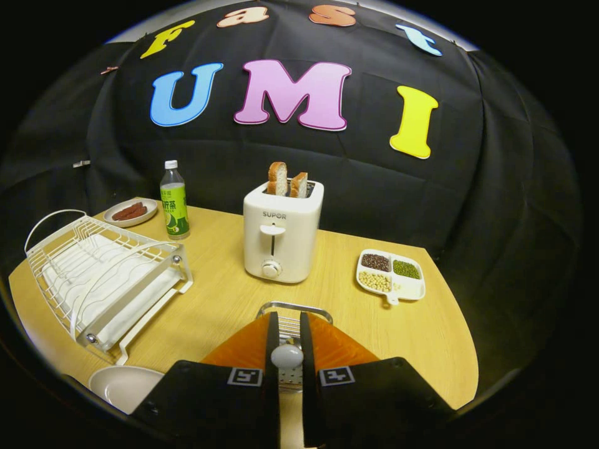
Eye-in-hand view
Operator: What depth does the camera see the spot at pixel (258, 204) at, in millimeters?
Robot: 305 mm
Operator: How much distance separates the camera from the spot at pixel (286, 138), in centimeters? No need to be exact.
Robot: 57 cm
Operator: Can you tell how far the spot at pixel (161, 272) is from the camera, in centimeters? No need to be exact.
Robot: 24 cm
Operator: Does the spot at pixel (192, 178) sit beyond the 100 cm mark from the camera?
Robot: no
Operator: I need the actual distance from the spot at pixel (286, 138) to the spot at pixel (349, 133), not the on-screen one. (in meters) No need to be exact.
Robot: 0.19 m
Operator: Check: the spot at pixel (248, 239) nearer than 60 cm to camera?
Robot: yes
